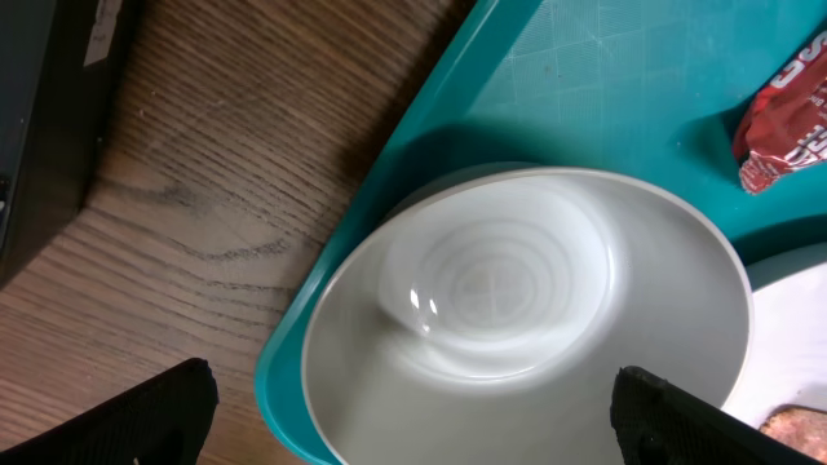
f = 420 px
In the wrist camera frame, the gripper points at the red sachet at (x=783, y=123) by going up.
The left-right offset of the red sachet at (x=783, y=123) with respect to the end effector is 107 mm right.
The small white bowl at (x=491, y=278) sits 65 mm from the gripper's fingertips.
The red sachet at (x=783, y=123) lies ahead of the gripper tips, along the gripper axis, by 51 mm.
